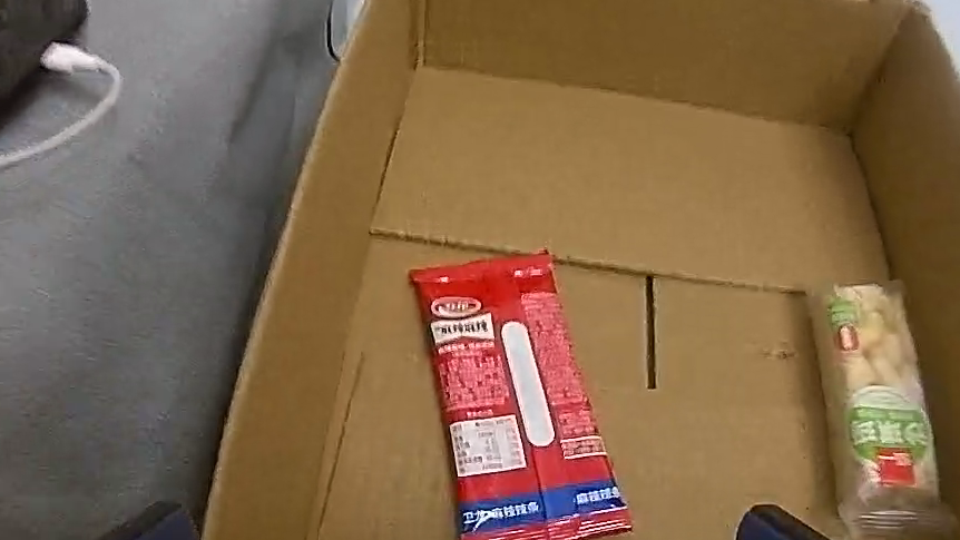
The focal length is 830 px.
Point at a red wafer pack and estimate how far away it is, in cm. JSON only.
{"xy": [527, 448], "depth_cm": 32.3}
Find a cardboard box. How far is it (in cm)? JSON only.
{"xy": [718, 140], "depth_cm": 44.8}
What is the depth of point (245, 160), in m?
0.361
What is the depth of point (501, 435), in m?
0.325
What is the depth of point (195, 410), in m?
0.322
